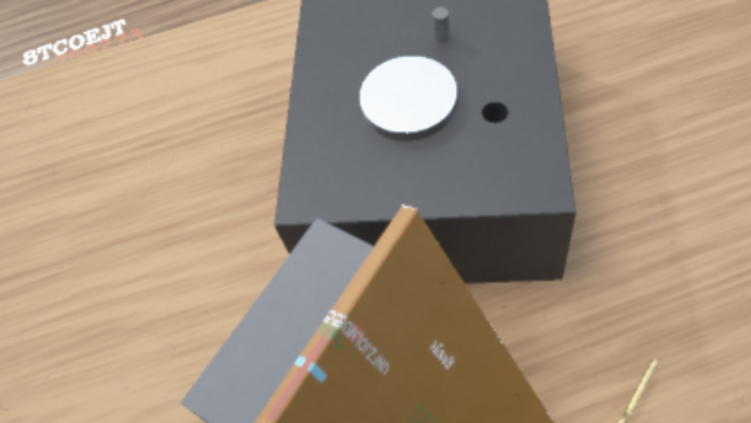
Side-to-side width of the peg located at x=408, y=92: 39 millimeters
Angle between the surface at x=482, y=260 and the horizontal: 90 deg
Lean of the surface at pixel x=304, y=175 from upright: 90 deg
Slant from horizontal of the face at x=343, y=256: 0 deg
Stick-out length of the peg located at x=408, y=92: 6 millimeters
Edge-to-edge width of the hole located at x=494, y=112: 11 millimeters
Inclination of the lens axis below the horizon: 59 deg
